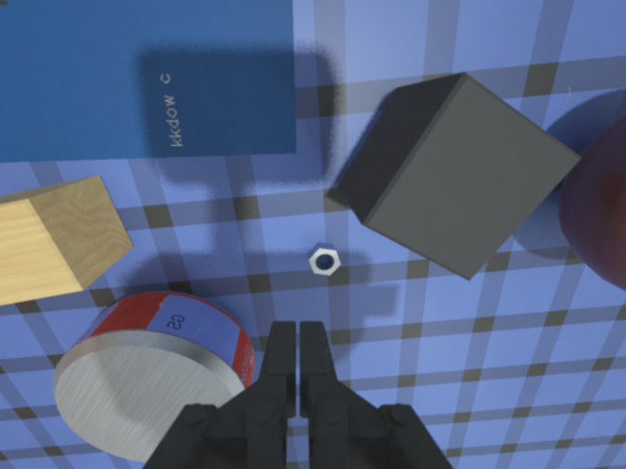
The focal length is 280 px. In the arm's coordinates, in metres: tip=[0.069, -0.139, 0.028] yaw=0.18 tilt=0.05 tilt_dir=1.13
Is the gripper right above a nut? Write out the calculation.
Nut: at (326, 265)
Where the gripper would land: (295, 273)
Offset right in the image ≈ 0.014 m
Offset up in the image ≈ 0.007 m
Image right, in the arm's axes = (cos(yaw), sin(yaw)) = (cos(0.18), sin(0.18)) = (0.984, 0.179)
Image up, in the arm's axes = (-sin(yaw), cos(yaw)) = (-0.179, 0.984)
Move = offset right × image right + offset up × image up = 0.014 × (0.984, 0.179) + 0.007 × (-0.179, 0.984) = (0.013, 0.009) m
New position = tip + move = (0.069, -0.139) + (0.013, 0.009) = (0.082, -0.130) m
Length of the move = √(0.013² + 0.009²) = 0.016 m
Lined up (within 0.02 m)? 0.016 < 0.02, so yes
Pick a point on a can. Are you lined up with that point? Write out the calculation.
Can: at (149, 369)
Where the gripper would land: (295, 273)
Offset right in the image ≈ -0.060 m
Offset up in the image ≈ -0.023 m
Image right, in the arm's axes = (cos(yaw), sin(yaw)) = (cos(0.18), sin(0.18)) = (0.984, 0.179)
Image up, in the arm's axes = (-sin(yaw), cos(yaw)) = (-0.179, 0.984)
Move = offset right × image right + offset up × image up = -0.060 × (0.984, 0.179) + (-0.023) × (-0.179, 0.984) = (-0.055, -0.033) m
New position = tip + move = (0.069, -0.139) + (-0.055, -0.033) = (0.014, -0.172) m
Length of the move = √((-0.055)² + (-0.033)²) = 0.064 m
Lined up (within 0.02 m)? 0.064 ≥ 0.02, so no
